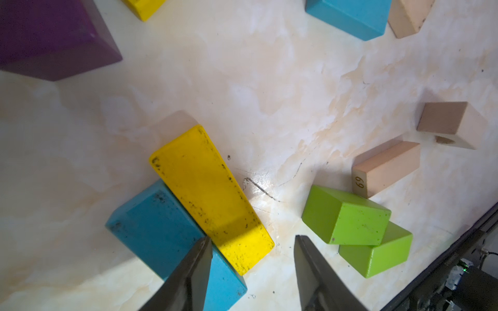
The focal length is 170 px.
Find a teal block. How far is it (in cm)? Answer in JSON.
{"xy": [358, 16], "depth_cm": 11.0}
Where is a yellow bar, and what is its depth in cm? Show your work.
Location: (189, 164)
Endpoints: (192, 217), (239, 186)
Span in the image = sqrt((239 - 192)**2 + (217 - 186)**2) = 56 px
Real span ~ 2.9 cm
Depth = focal length * real span / span in the image = 170 * 2.9 / 56 = 8.8 cm
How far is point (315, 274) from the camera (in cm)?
6.8
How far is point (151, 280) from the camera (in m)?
0.11
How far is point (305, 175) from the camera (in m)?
0.14
